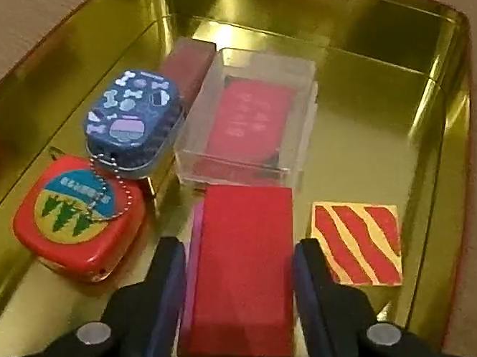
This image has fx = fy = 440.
On the screen, to get to the red block located at [238, 275], which vertical direction does the blue patterned tin located at [134, 121] need to take?
Down
Moving the blue patterned tin located at [134, 121] toward the red block located at [238, 275]: is that a move to the left or to the right in this view?
Right
To get the dark red bar over to the magenta block located at [202, 236], would it have to move closer to the camera or farther from the camera?
Closer
